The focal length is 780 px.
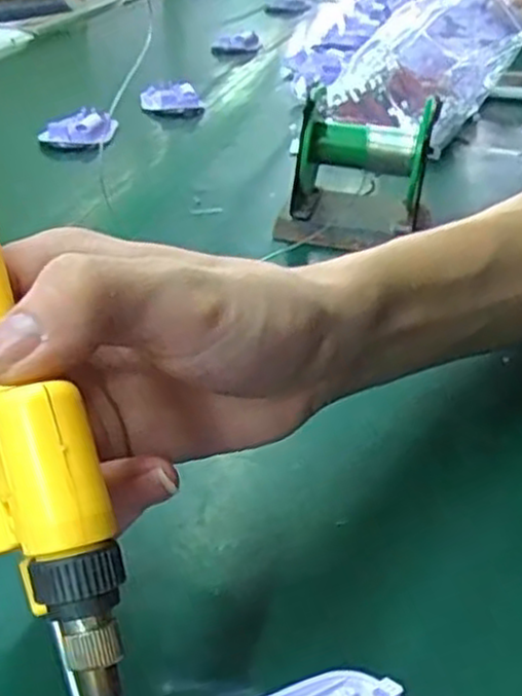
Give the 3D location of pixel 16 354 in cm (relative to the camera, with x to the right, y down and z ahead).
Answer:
(-5.2, 0.1, 16.5)

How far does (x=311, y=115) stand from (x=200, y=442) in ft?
0.990

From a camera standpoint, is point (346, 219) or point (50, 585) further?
point (346, 219)

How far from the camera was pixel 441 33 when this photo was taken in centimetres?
86.5

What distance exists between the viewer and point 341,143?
1.663 ft

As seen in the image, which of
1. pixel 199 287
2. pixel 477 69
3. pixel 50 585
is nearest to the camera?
pixel 50 585

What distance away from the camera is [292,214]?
51.3 centimetres

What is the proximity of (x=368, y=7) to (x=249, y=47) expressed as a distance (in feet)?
1.091

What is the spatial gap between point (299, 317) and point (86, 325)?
0.070m

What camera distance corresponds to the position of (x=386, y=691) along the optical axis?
0.218 m

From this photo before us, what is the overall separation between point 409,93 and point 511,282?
406 mm

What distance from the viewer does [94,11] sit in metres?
1.239

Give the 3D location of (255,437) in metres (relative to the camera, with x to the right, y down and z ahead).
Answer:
(-0.002, 0.029, 0.253)

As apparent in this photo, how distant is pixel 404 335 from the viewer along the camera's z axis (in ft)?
0.917

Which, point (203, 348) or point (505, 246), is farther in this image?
point (505, 246)

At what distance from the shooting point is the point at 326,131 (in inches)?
19.81

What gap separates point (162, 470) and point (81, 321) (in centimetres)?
4.6

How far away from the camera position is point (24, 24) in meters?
1.076

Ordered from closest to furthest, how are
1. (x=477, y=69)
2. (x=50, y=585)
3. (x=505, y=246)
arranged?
(x=50, y=585) < (x=505, y=246) < (x=477, y=69)

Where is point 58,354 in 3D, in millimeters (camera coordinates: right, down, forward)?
(-45, 1, 169)

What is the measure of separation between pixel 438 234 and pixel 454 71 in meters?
0.513

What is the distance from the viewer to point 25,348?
166 millimetres

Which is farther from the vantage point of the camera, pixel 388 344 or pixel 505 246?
pixel 505 246
